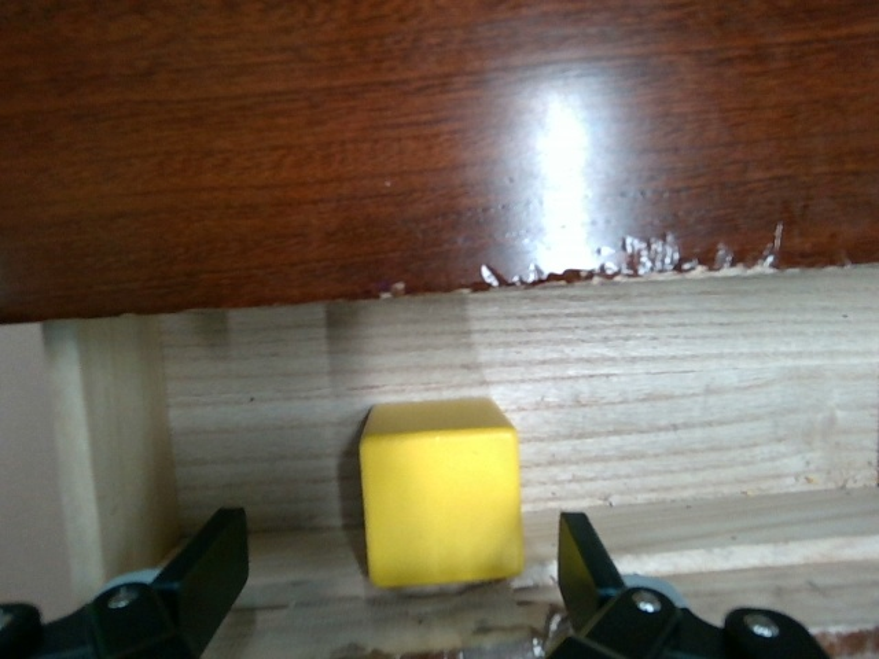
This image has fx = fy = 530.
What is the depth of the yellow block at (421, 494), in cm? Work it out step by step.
Actual size ≈ 5.0 cm
Opposite edges: (363, 498), (519, 488)
Apparent size = sqrt((519 - 363)^2 + (498 - 488)^2) = 156 px
Distance from the camera = focal length * actual size / apparent size = 530 * 5.0 / 156 = 17.0 cm
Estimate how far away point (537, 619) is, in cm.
16.5
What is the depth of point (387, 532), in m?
0.169
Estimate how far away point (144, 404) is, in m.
0.188
